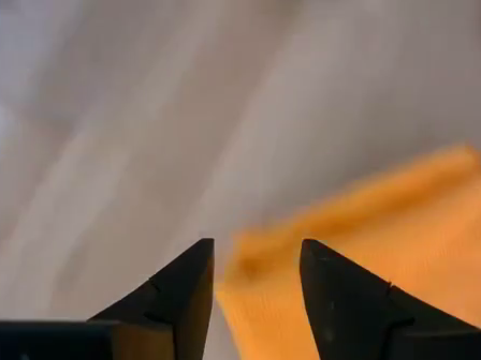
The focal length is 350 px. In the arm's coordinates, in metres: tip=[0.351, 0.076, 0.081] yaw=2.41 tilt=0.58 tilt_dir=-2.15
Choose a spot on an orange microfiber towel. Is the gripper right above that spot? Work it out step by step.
Orange microfiber towel: at (437, 224)
Going straight down, the gripper lands at: (261, 264)
Gap right in the picture ≈ 0.088 m
Gap up in the picture ≈ 0.019 m
Picture right, in the arm's axes = (cos(yaw), sin(yaw)) = (cos(2.41), sin(2.41)) = (-0.744, 0.668)
Picture up, in the arm's axes = (-sin(yaw), cos(yaw)) = (-0.668, -0.744)
Move = gap right × picture right + gap up × picture up = 0.088 × (-0.744, 0.668) + 0.019 × (-0.668, -0.744) = (-0.078, 0.045) m
New position = tip + move = (0.351, 0.076) + (-0.078, 0.045) = (0.273, 0.121) m
Distance to move = √((-0.078)² + 0.045²) = 0.090 m
Lined up (within 0.02 m)? 0.090 ≥ 0.02, so no
